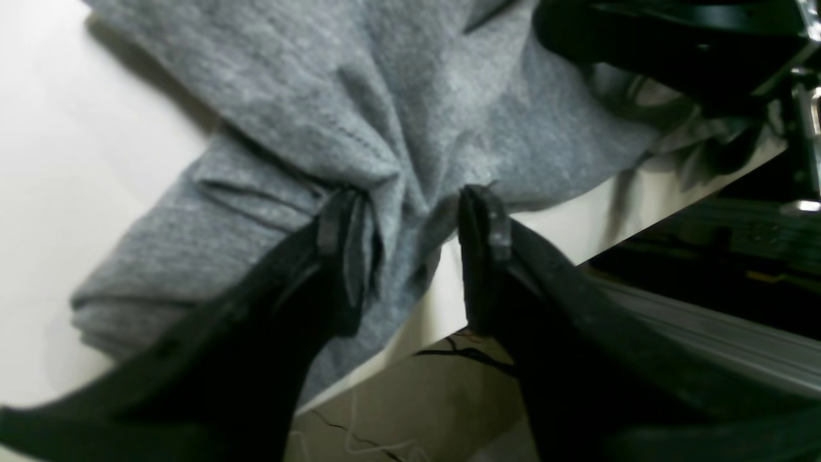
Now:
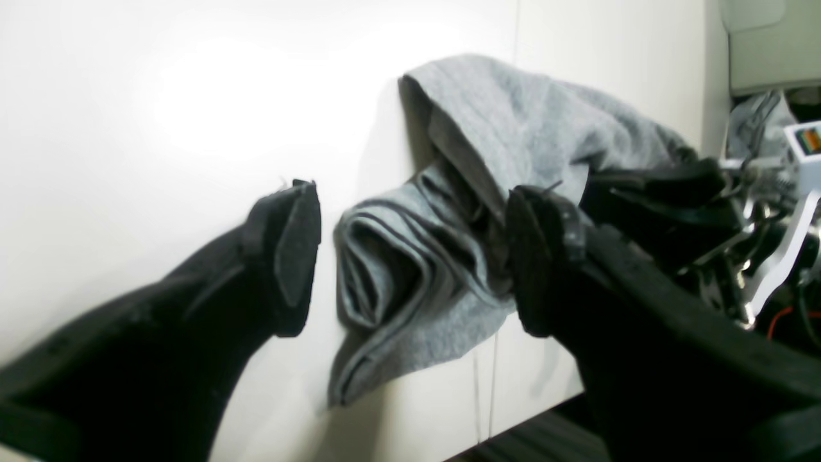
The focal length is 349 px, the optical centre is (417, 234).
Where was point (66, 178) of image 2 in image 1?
out of view
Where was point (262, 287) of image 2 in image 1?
on the gripper
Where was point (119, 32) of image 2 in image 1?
out of view
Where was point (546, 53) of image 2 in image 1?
out of view
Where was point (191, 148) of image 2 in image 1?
out of view
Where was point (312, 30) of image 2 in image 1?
out of view
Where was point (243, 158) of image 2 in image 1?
out of view
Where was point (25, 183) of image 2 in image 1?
out of view
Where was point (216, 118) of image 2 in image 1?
out of view
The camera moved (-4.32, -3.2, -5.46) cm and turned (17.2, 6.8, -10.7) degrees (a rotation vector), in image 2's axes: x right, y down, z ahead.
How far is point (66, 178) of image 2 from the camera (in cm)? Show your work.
Match in image 1: out of view, so can't triangulate
Depth by eye ≈ 9.3 cm
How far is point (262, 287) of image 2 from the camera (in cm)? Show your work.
Match in image 1: it moves with the camera, so can't triangulate
Depth by eye ≈ 7.4 cm
